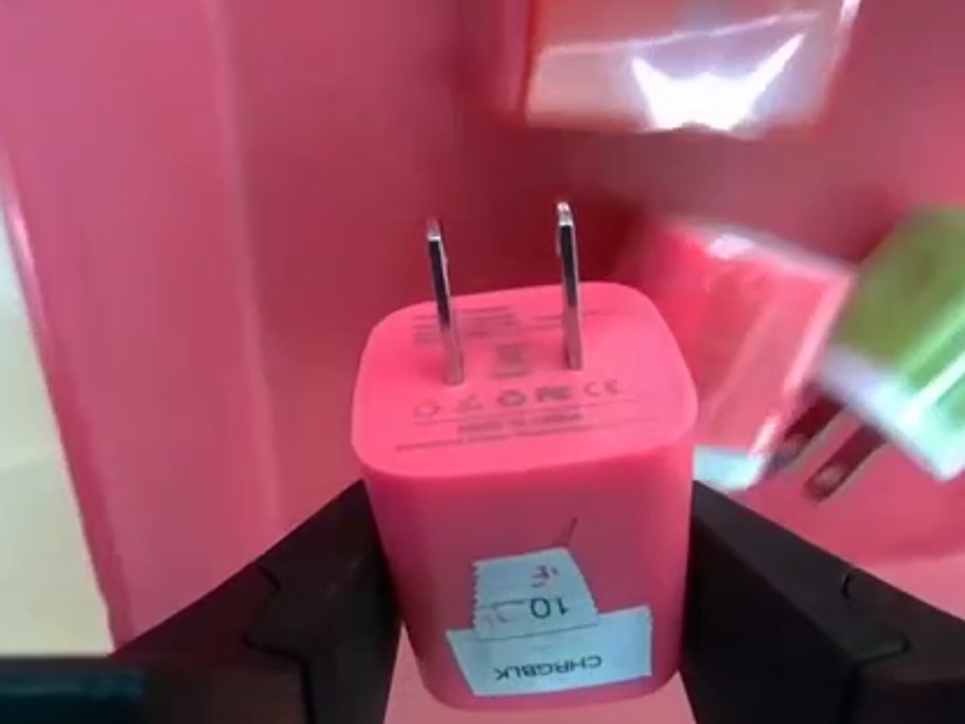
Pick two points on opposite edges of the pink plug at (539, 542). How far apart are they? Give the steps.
Actual size: about 4.9 cm
Opposite edges: (508, 291), (559, 703)
Size in pixels = sqrt((559 - 508)^2 + (703 - 291)^2) = 415 px
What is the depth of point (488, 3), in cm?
10.4
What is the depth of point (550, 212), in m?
0.119
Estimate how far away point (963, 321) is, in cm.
11.1
